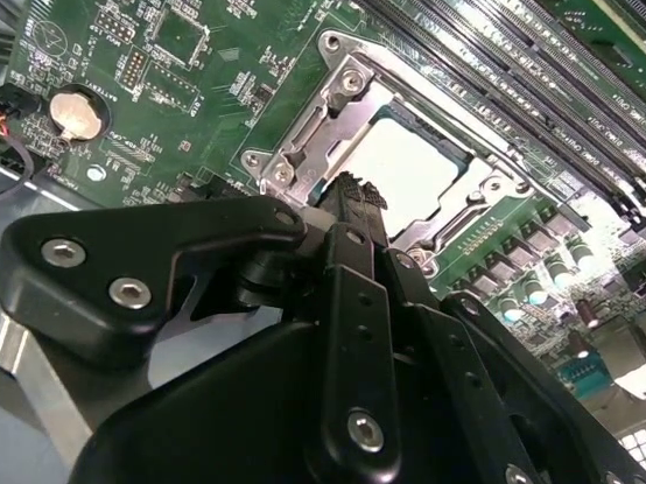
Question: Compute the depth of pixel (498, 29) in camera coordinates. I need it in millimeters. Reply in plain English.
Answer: From where the picture was taken, pixel (498, 29) is about 148 millimeters away.

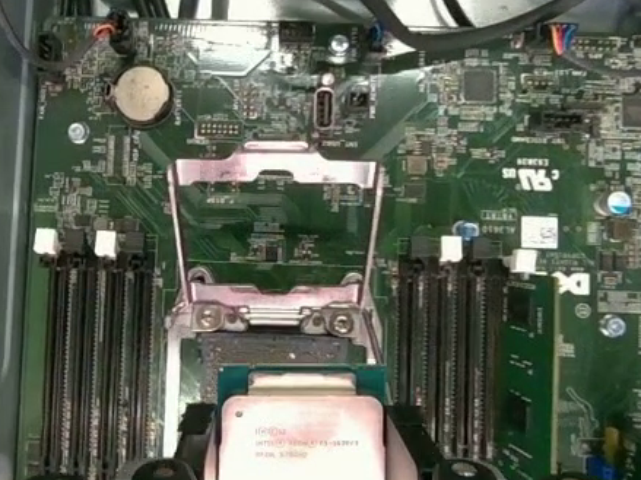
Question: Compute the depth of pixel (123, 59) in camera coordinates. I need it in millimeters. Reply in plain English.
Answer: From where the picture was taken, pixel (123, 59) is about 204 millimeters away.

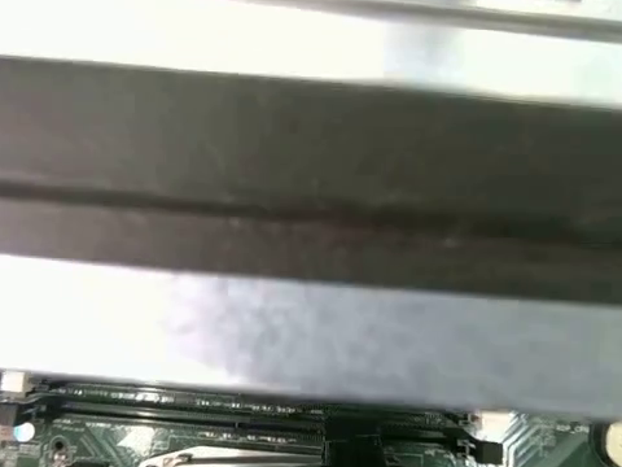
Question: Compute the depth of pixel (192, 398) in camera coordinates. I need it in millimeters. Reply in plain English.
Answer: From where the picture was taken, pixel (192, 398) is about 172 millimeters away.

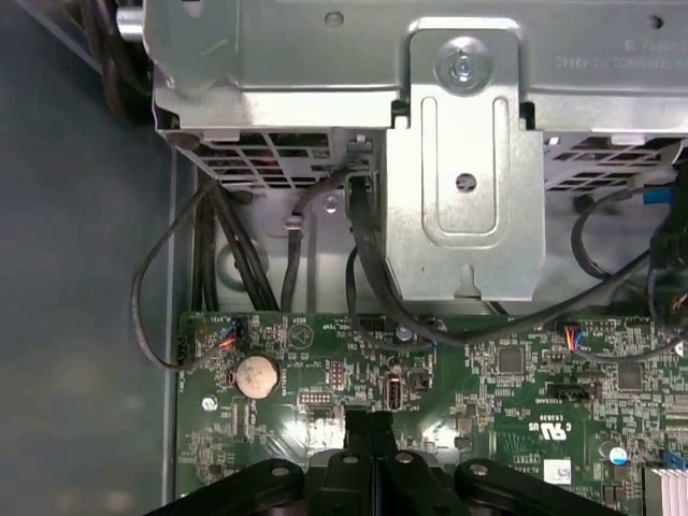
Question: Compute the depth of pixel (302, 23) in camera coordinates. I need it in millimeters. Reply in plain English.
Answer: From where the picture was taken, pixel (302, 23) is about 132 millimeters away.

